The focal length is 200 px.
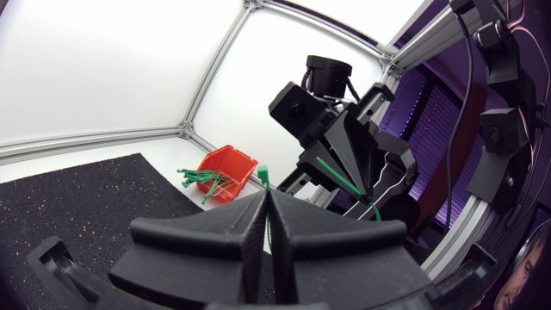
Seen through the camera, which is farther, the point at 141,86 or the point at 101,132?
the point at 141,86

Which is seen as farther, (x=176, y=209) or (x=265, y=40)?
(x=265, y=40)

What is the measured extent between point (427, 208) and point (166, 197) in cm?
205.8

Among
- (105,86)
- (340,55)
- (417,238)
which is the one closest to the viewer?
(105,86)

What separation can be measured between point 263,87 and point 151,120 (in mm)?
507

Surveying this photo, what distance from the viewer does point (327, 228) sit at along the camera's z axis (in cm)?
4.5

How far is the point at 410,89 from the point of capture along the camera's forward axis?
213.8 cm

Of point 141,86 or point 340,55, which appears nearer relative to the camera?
point 141,86

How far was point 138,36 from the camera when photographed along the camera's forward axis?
1.451 ft

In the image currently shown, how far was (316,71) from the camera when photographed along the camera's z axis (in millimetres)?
239

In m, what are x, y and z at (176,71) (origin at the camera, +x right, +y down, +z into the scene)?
(-0.369, -0.283, 0.701)

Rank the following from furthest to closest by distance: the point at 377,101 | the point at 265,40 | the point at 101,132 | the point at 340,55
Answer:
the point at 265,40 → the point at 340,55 → the point at 101,132 → the point at 377,101

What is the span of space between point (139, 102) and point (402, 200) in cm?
168.2

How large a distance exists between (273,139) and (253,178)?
0.20 metres

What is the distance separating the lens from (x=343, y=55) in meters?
0.73

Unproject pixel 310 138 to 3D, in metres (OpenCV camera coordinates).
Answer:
(0.044, -0.002, 0.195)

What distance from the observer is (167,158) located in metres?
0.67

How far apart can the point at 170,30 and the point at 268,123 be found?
0.55 metres

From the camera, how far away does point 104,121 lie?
48.3 centimetres

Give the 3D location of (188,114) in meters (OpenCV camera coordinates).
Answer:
(-0.388, -0.126, 0.906)

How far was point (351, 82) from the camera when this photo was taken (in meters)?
0.74

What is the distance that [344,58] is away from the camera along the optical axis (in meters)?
0.73
